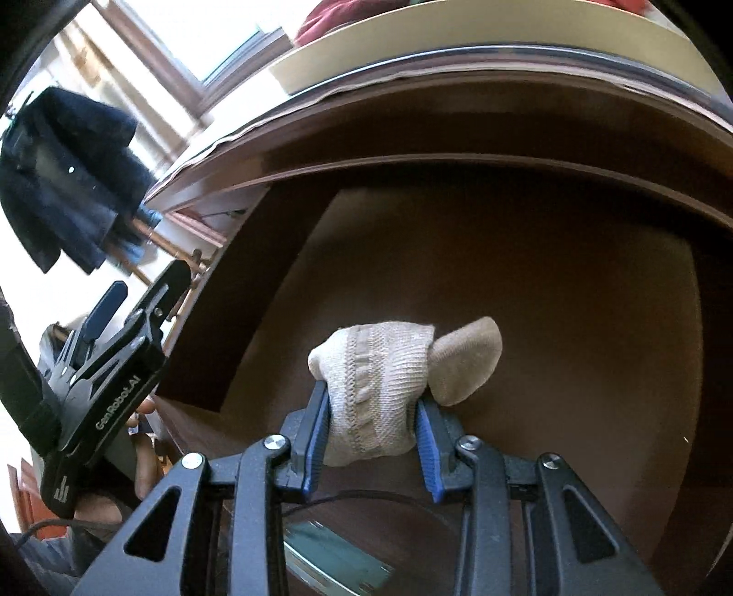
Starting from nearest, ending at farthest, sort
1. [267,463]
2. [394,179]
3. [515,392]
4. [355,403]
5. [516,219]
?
1. [267,463]
2. [355,403]
3. [515,392]
4. [516,219]
5. [394,179]

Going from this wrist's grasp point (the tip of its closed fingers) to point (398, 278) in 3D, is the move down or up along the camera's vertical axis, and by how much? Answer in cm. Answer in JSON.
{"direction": "up", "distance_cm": 6.5}

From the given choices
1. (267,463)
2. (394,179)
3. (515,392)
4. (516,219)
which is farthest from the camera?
(394,179)

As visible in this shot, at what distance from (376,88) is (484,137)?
5.8 cm

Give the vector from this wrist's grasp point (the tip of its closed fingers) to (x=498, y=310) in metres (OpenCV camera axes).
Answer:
(0.081, -0.040, 0.040)

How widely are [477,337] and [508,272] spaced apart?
3.88 inches

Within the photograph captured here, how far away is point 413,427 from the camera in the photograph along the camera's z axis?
100mm

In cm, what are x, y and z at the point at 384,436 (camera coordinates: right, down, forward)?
(0.5, 4.4, 9.6)

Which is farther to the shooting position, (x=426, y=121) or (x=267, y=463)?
(x=426, y=121)

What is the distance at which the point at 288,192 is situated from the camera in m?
0.25

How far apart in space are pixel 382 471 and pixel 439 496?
99 millimetres

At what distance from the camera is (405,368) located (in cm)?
9.8

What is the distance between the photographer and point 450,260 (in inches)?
7.96

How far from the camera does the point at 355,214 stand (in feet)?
0.90

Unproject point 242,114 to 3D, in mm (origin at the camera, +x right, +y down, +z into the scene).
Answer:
(-141, -220, 227)

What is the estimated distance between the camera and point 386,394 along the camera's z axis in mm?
97

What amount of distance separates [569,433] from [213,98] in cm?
147.2

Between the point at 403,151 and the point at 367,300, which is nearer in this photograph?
the point at 403,151

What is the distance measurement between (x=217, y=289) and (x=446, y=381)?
197mm

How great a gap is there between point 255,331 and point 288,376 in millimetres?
67

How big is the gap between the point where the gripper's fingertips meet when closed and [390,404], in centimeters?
3.4

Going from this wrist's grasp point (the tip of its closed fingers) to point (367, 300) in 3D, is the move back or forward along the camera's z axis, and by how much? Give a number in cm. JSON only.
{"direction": "forward", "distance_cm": 9.0}

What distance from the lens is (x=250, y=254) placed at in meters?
0.23

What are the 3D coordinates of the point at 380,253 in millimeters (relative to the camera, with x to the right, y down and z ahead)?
(9, -52, 235)

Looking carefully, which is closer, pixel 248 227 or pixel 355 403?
pixel 355 403

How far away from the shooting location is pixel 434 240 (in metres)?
0.22

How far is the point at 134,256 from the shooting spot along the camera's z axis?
960 mm
